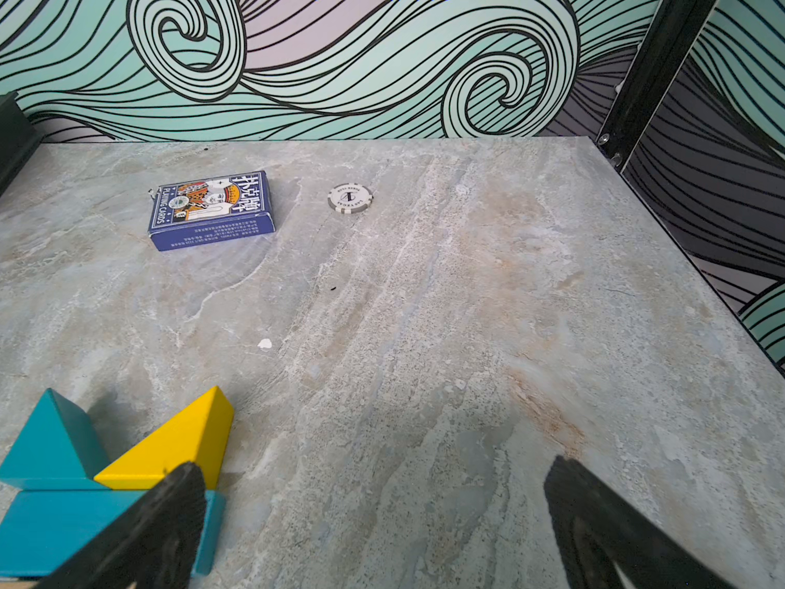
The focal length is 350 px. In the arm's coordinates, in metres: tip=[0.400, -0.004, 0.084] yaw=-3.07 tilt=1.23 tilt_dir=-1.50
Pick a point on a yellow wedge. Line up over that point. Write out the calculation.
Yellow wedge: at (180, 442)
Going straight down, the gripper lands at: (370, 567)
Error right in the picture ≈ -0.087 m
Error up in the picture ≈ 0.040 m
Picture right, in the arm's axes = (cos(yaw), sin(yaw)) = (cos(-3.07), sin(-3.07)) = (-0.997, -0.072)
Picture up, in the arm's axes = (-sin(yaw), cos(yaw)) = (0.072, -0.997)
Move = error right * picture right + error up * picture up = -0.087 * (-0.997, -0.072) + 0.040 * (0.072, -0.997) = (0.090, -0.034) m
New position = tip + move = (0.400, -0.004) + (0.090, -0.034) = (0.490, -0.038) m
Length of the move = sqrt(0.090^2 + (-0.034)^2) = 0.096 m
Already lined up (within 0.02 m)? 0.096 >= 0.02, so no
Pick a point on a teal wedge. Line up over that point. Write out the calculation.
Teal wedge: at (48, 442)
Going straight down, the gripper lands at: (370, 567)
Error right in the picture ≈ -0.146 m
Error up in the picture ≈ 0.039 m
Picture right, in the arm's axes = (cos(yaw), sin(yaw)) = (cos(-3.07), sin(-3.07)) = (-0.997, -0.072)
Picture up, in the arm's axes = (-sin(yaw), cos(yaw)) = (0.072, -0.997)
Move = error right * picture right + error up * picture up = -0.146 * (-0.997, -0.072) + 0.039 * (0.072, -0.997) = (0.148, -0.028) m
New position = tip + move = (0.400, -0.004) + (0.148, -0.028) = (0.548, -0.032) m
Length of the move = sqrt(0.148^2 + (-0.028)^2) = 0.151 m
Already lined up (within 0.02 m)? 0.151 >= 0.02, so no
